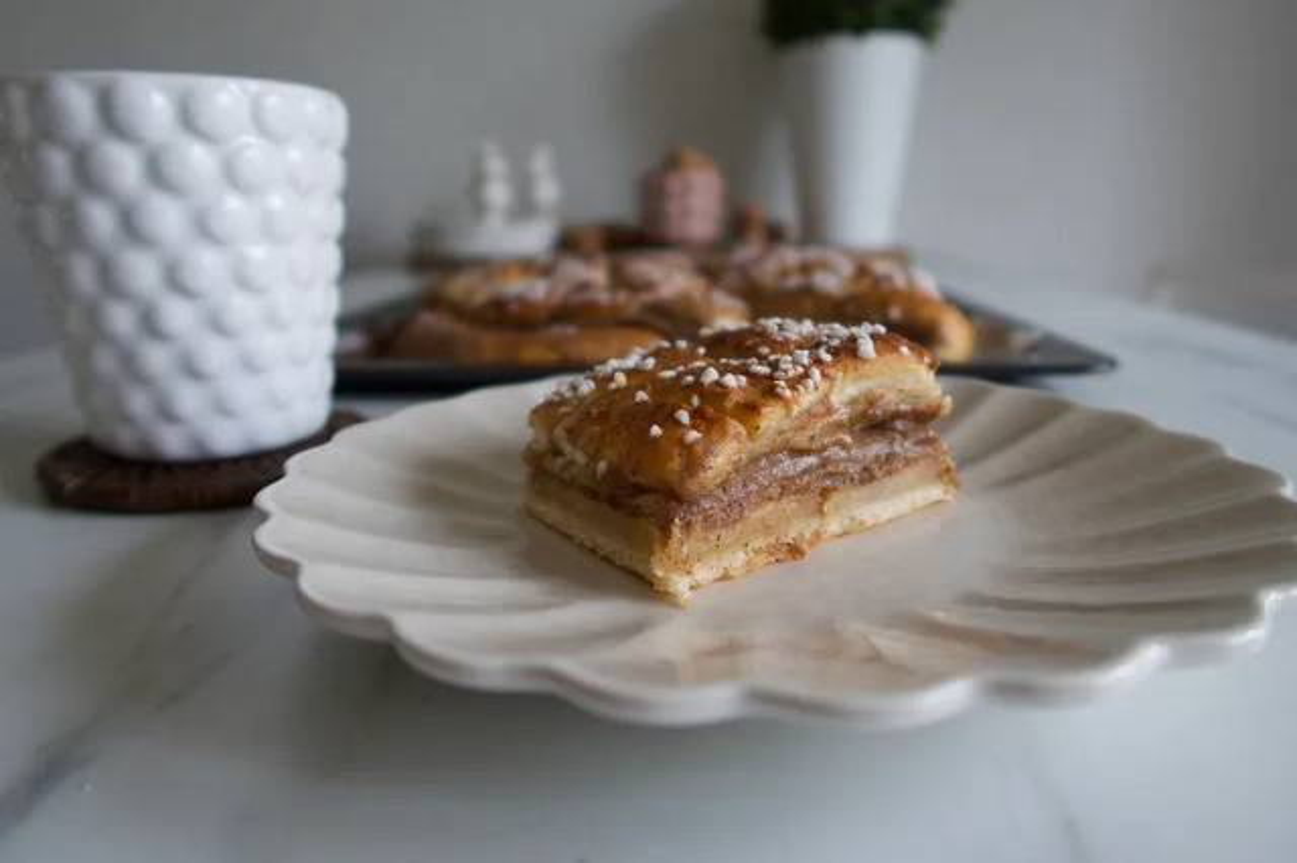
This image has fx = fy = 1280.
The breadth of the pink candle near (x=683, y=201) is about 59 mm.
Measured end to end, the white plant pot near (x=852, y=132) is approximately 146 mm.
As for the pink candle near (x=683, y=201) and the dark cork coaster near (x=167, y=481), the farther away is the pink candle.
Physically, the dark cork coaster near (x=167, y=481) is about 96 mm in length.
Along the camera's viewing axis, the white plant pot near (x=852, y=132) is 890 mm out.
